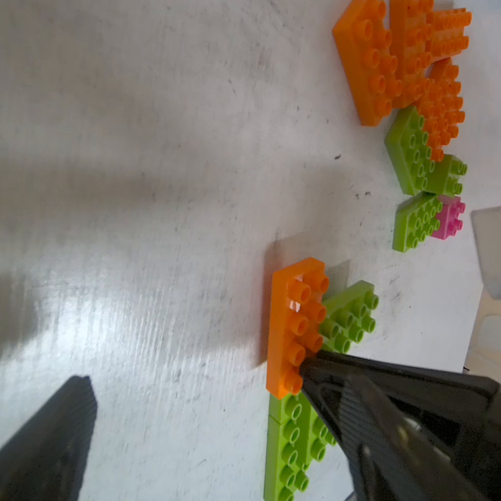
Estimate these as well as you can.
> Putting the small green square brick near [409, 150] into the spot the orange brick near [300, 284] currently occupies means moving it which way in the image, right or left?
left
> Moving sideways at a steady speed, the small green square brick near [409, 150] would exit the picture quickest by heading which way, left or right?
right
> Does reaching the orange brick near [300, 284] with the camera take a longer move than reaching the small green square brick near [409, 150]?
no
